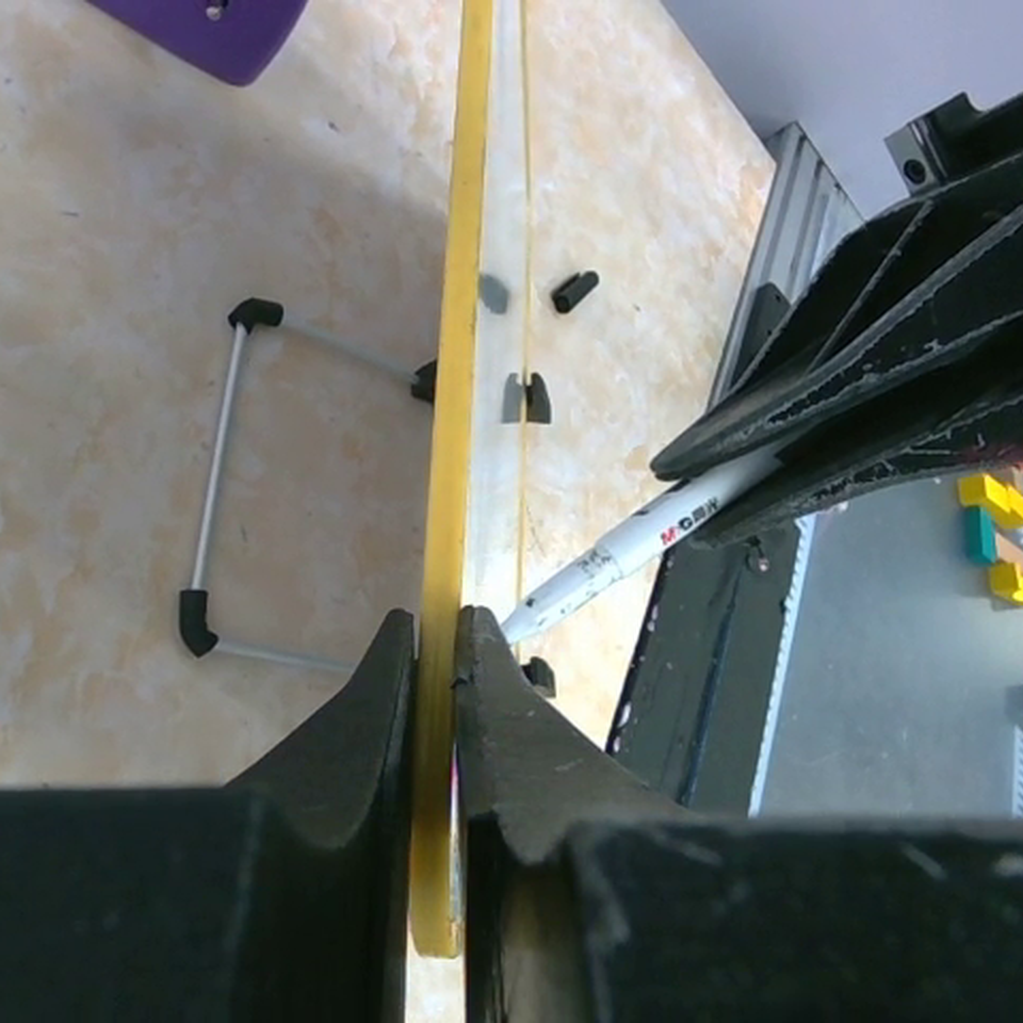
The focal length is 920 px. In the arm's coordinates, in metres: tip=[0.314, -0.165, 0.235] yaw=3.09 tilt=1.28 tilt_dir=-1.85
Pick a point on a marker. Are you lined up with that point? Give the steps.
Marker: at (691, 501)
Going straight down, the gripper lands at: (61, 735)
Error right in the image ≈ 0.062 m
Error up in the image ≈ 0.034 m
Image right, in the arm's axes = (cos(yaw), sin(yaw)) = (cos(3.09), sin(3.09)) = (-0.999, 0.052)
Image up, in the arm's axes = (-sin(yaw), cos(yaw)) = (-0.052, -0.999)
Move = error right * image right + error up * image up = 0.062 * (-0.999, 0.052) + 0.034 * (-0.052, -0.999) = (-0.064, -0.031) m
New position = tip + move = (0.314, -0.165) + (-0.064, -0.031) = (0.250, -0.196) m
Length of the move = sqrt((-0.064)^2 + (-0.031)^2) = 0.071 m
Lined up (within 0.02 m)? 0.071 >= 0.02, so no
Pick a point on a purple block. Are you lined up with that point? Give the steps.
Purple block: at (226, 43)
Going straight down, the gripper lands at: (61, 735)
Error right in the image ≈ 0.023 m
Error up in the image ≈ 0.299 m
Image right, in the arm's axes = (cos(yaw), sin(yaw)) = (cos(3.09), sin(3.09)) = (-0.999, 0.052)
Image up, in the arm's axes = (-sin(yaw), cos(yaw)) = (-0.052, -0.999)
Move = error right * image right + error up * image up = 0.023 * (-0.999, 0.052) + 0.299 * (-0.052, -0.999) = (-0.039, -0.298) m
New position = tip + move = (0.314, -0.165) + (-0.039, -0.298) = (0.275, -0.463) m
Length of the move = sqrt((-0.039)^2 + (-0.298)^2) = 0.301 m
Lined up (within 0.02 m)? 0.301 >= 0.02, so no
